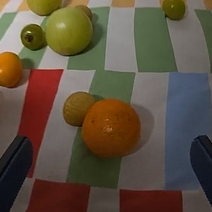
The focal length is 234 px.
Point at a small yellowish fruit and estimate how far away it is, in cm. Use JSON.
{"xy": [78, 107], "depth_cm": 17.2}
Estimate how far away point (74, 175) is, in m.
0.15
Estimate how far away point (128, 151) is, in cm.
16.5
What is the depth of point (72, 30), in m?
0.22
